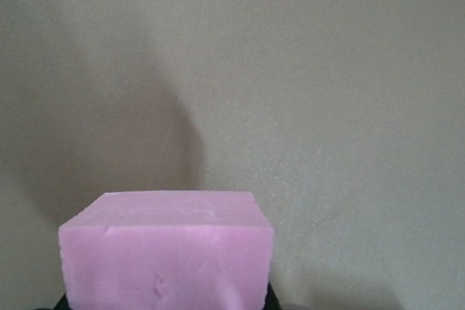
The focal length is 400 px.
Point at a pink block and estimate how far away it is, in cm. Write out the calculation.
Location: (166, 269)
Edges: (66, 289), (265, 289)
Apparent size = 265 - 66 = 199 px
Physical size ≈ 6.0 cm
Depth = focal length × physical size / apparent size = 400 × 6.0 / 199 = 12.1 cm
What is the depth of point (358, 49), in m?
0.21
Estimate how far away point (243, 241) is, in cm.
11.9
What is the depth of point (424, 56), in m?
0.21
